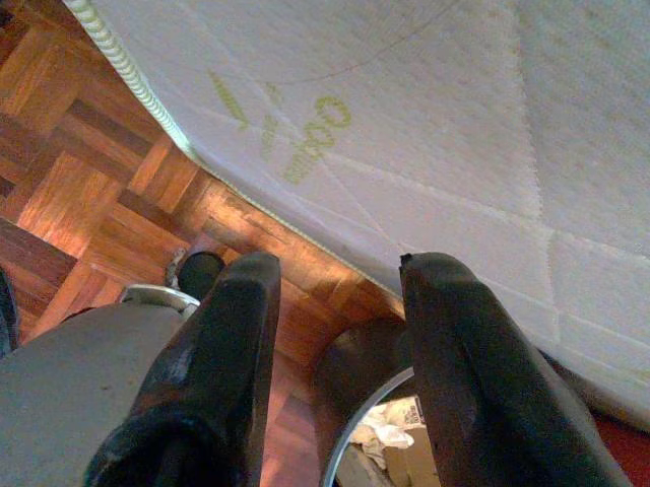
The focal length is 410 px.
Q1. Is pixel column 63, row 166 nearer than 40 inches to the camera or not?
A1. Yes.

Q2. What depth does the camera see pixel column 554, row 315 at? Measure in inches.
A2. Roughly 9.8 inches.

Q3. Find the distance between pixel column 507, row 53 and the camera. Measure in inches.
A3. The depth is 3.5 inches.

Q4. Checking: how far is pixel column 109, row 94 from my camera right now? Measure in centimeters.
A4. The camera is 67.8 centimeters from pixel column 109, row 94.

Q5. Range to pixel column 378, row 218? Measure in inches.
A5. Roughly 10.8 inches from the viewpoint.

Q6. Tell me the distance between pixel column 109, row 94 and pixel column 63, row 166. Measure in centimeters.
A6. roughly 14.1 centimeters

